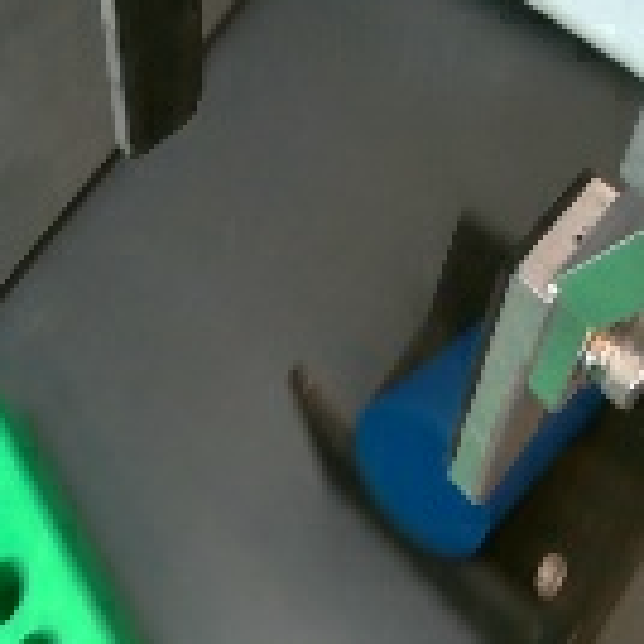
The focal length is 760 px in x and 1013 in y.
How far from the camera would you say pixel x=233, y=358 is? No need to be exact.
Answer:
38 centimeters
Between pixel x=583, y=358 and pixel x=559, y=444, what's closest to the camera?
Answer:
pixel x=583, y=358
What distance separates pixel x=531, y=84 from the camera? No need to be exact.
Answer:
42 centimeters
